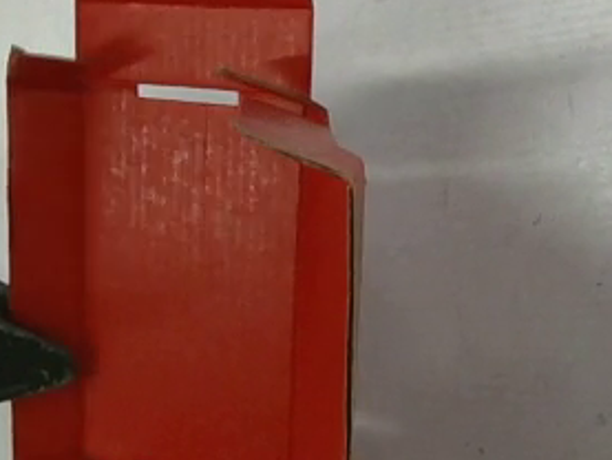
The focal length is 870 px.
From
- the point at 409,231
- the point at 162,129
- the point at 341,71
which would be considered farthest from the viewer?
the point at 341,71

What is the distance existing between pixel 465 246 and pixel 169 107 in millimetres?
108

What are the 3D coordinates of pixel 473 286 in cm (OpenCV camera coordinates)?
(5.6, 1.8, 28.6)

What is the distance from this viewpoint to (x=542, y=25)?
27.9cm

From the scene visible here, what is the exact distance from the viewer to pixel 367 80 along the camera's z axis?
12.68 inches

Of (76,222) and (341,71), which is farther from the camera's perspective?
(341,71)

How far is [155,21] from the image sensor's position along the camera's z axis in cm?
24.7

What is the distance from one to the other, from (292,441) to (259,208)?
6.9 cm

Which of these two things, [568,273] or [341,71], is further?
[341,71]

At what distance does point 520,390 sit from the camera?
0.896 ft

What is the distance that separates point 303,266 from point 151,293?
5.3cm

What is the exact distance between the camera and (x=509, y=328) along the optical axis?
0.910ft

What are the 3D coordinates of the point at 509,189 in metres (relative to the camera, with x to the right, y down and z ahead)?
(0.067, -0.014, 0.282)

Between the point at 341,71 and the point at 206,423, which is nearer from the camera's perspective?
the point at 206,423

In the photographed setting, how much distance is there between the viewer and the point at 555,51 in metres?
0.275

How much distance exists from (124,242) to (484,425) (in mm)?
128

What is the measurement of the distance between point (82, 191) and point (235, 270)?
56mm

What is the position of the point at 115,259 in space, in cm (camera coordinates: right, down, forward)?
(-5.8, 0.9, 27.1)

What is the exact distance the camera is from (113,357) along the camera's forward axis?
27.9cm

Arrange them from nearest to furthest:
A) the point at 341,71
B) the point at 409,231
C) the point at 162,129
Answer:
the point at 162,129, the point at 409,231, the point at 341,71

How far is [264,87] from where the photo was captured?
0.232m

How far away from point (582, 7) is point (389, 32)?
0.243 feet

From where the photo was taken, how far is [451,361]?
0.289 meters
